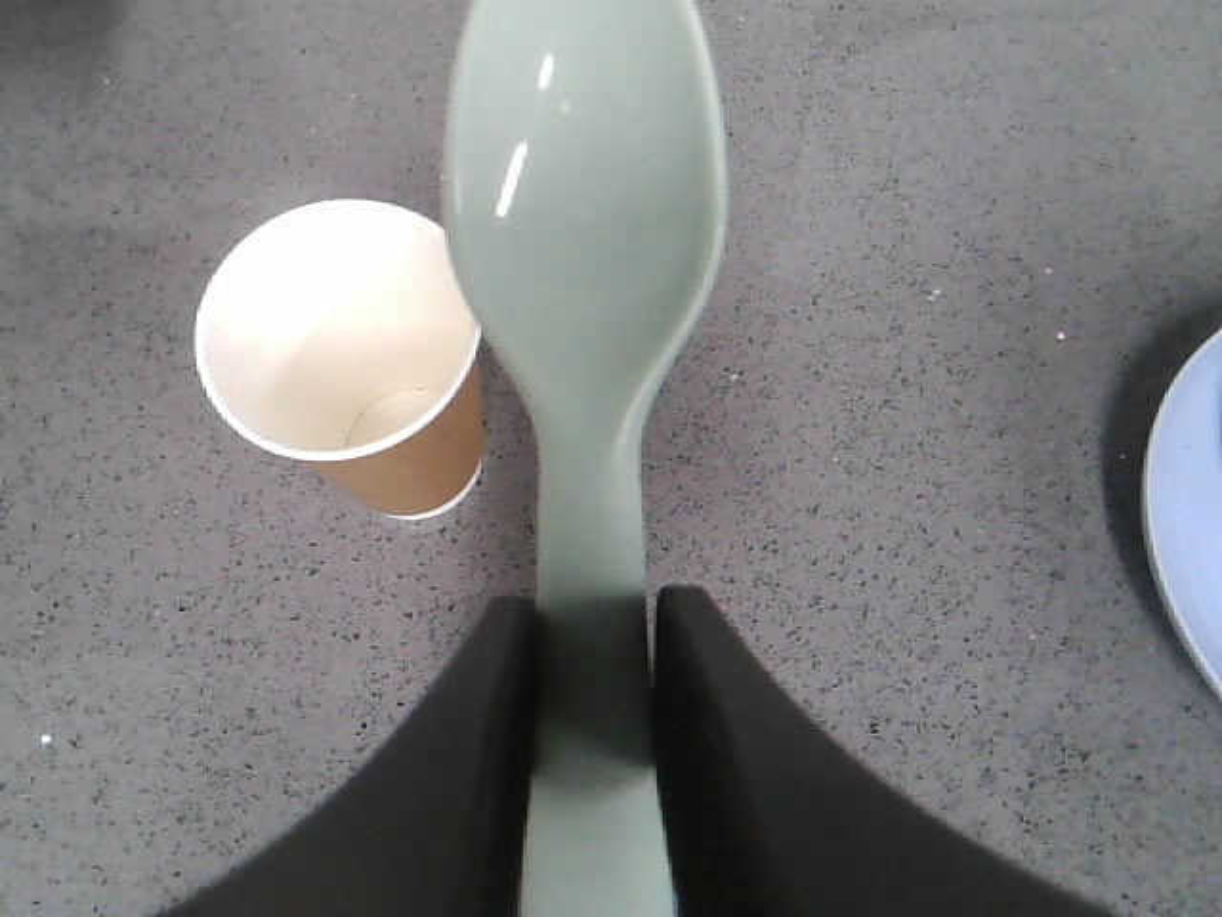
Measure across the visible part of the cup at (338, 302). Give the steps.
Actual size ≈ 9.6 cm
Edge pixels: (338, 201), (338, 484)
Apparent size = 484 − 201 = 283 px
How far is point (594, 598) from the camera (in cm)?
11.6
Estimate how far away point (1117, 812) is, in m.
0.36
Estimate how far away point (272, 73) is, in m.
0.49
